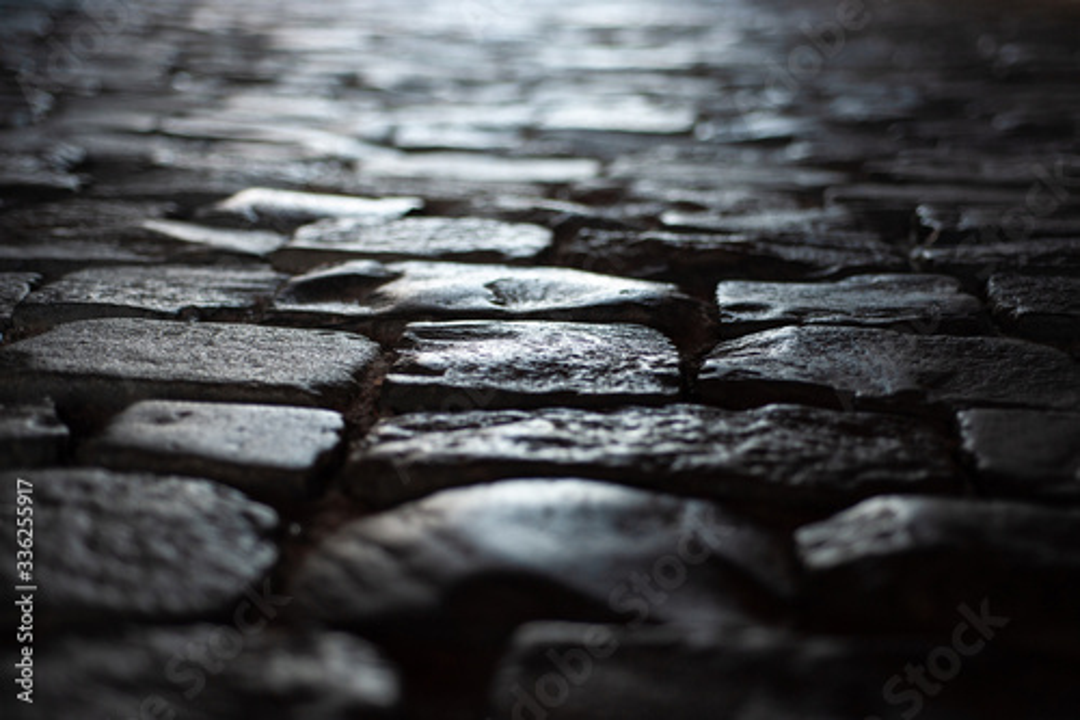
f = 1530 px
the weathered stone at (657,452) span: 26 centimetres.
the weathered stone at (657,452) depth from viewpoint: 67 centimetres.
